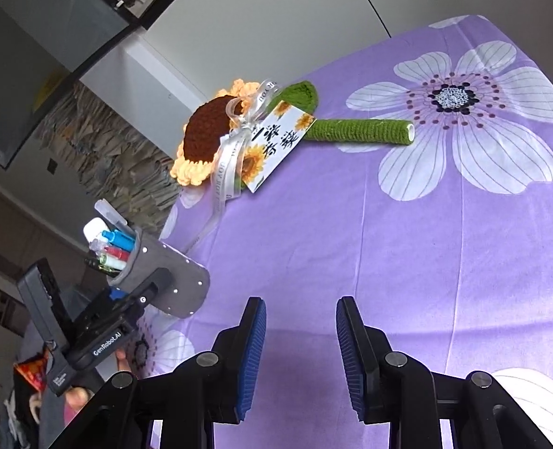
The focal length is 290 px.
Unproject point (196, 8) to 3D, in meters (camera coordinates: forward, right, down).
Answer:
(0.540, -0.207, -0.522)

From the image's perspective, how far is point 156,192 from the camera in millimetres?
1324

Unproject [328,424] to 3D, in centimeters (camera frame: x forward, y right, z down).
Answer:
(15.2, 3.1, 12.9)

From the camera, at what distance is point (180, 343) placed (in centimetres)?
29.2

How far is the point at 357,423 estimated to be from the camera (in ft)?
0.463

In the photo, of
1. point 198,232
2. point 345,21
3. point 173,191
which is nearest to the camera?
point 198,232

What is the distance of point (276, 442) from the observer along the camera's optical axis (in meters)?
0.164

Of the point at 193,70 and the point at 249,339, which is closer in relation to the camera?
the point at 249,339

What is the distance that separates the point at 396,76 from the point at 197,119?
29.8 centimetres

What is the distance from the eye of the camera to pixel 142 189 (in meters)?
1.334

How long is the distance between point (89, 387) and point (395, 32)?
79.4 centimetres

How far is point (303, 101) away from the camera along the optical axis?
0.379 meters

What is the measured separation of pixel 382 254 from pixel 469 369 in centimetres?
10.3

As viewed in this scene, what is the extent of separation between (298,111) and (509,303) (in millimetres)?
292

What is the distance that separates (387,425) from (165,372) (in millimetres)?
253

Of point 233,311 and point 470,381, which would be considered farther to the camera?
point 233,311

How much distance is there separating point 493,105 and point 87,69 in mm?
743

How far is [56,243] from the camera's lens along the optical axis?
303.7 cm

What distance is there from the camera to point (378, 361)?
75mm

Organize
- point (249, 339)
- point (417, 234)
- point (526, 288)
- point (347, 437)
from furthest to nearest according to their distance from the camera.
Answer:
point (417, 234), point (347, 437), point (526, 288), point (249, 339)

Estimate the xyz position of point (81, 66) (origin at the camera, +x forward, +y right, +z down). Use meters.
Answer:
(0.474, -0.452, -0.356)

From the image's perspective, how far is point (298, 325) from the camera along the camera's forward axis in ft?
0.691
